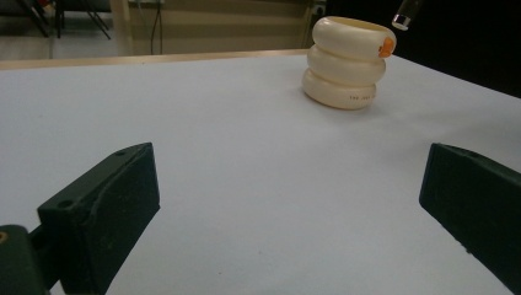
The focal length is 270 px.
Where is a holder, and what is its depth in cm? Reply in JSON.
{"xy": [347, 63], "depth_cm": 31.5}
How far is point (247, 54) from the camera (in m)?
0.56
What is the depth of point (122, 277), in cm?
13.6
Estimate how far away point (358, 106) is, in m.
0.34
